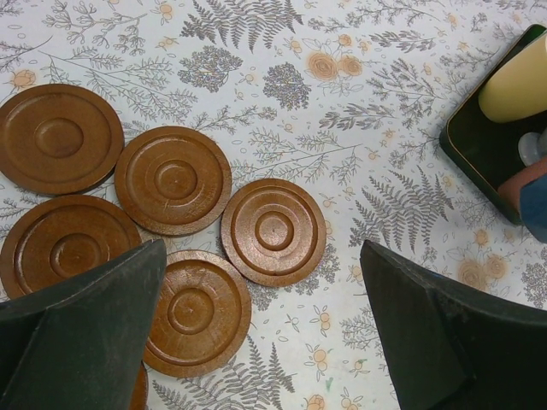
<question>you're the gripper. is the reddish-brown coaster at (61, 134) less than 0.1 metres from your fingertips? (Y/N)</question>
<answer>N</answer>
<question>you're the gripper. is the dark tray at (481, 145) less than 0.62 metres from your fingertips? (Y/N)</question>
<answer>Y</answer>
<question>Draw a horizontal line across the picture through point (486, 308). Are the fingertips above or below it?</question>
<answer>above</answer>
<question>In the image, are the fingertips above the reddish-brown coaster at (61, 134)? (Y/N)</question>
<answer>N</answer>
